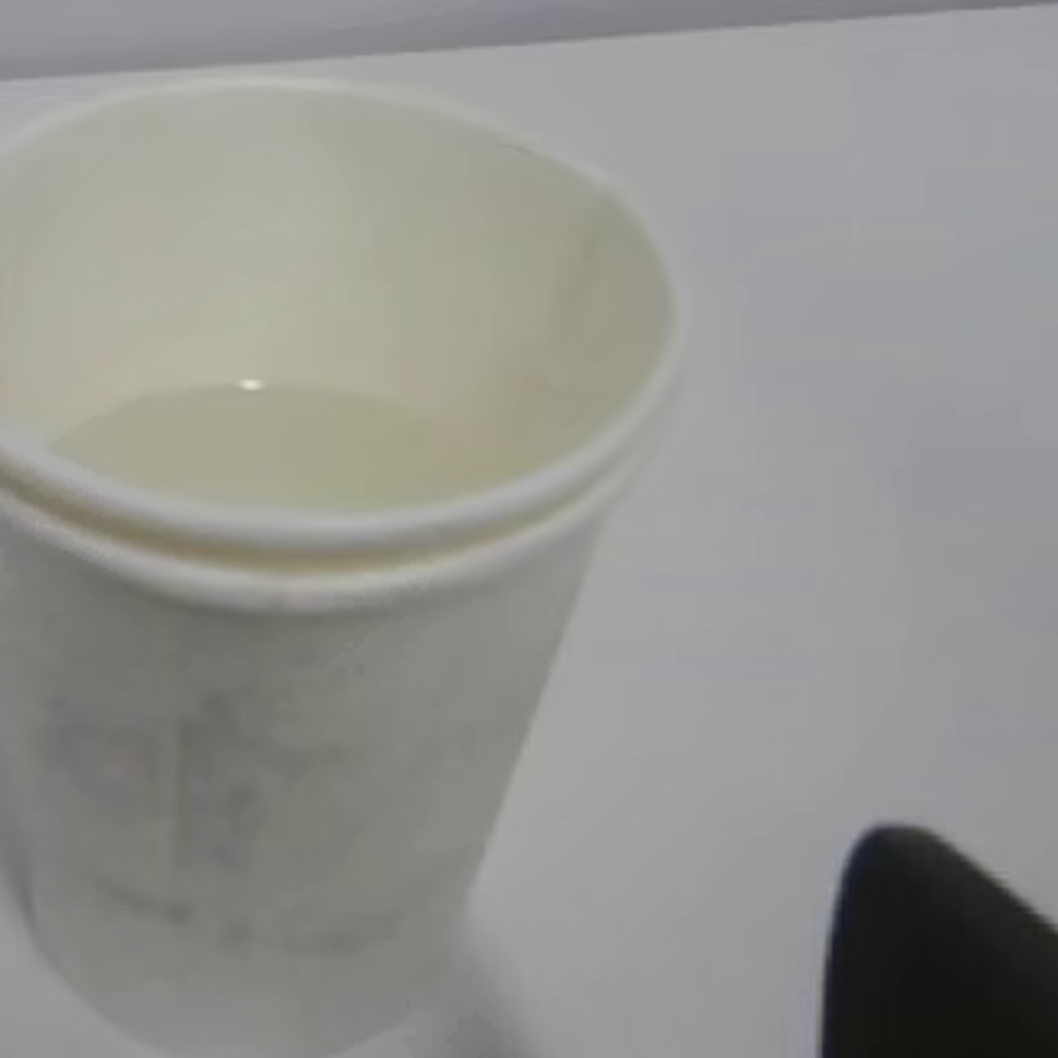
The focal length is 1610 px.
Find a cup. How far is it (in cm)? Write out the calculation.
Location: (296, 371)
Edges: (40, 941), (379, 96)
Size in pixels = √((379 − 40)² + (941 − 96)²) = 910 px
Real size ≈ 9.8 cm
Depth = focal length × real size / size in pixels = 1610 × 9.8 / 910 = 17.3 cm
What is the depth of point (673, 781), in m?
0.21
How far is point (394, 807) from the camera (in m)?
0.14
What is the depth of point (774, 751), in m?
0.22
